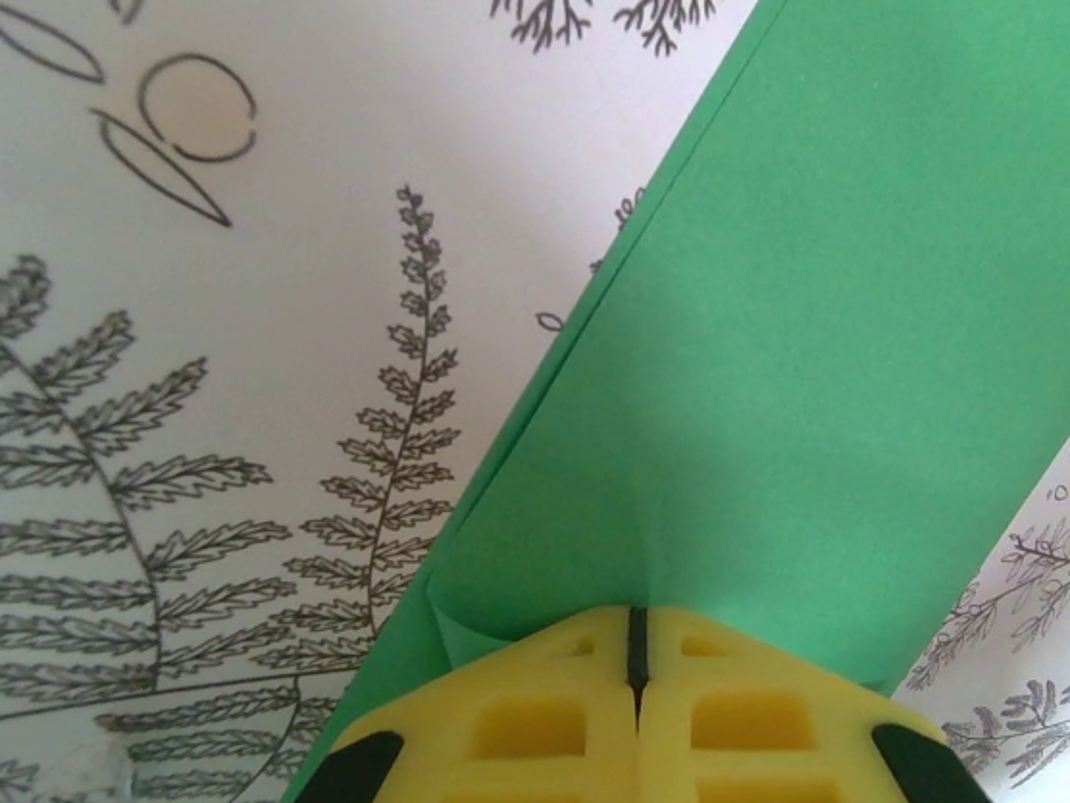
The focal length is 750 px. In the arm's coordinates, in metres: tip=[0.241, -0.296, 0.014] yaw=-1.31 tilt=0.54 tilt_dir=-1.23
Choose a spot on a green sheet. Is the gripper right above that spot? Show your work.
Green sheet: at (934, 189)
Going straight down, the gripper lands at: (630, 635)
Offset right in the image: about 0.043 m
Offset up in the image: about 0.052 m
Image right, in the arm's axes = (cos(yaw), sin(yaw)) = (cos(-1.31), sin(-1.31)) = (0.258, -0.966)
Image up, in the arm's axes = (-sin(yaw), cos(yaw)) = (0.966, 0.258)
Move = offset right * image right + offset up * image up = 0.043 * (0.258, -0.966) + 0.052 * (0.966, 0.258) = (0.061, -0.028) m
Goal = tip + move = (0.241, -0.296) + (0.061, -0.028) = (0.302, -0.324) m
Length of the move = sqrt(0.061^2 + (-0.028)^2) = 0.067 m
Lined up (within 0.02 m)? 0.067 >= 0.02, so no
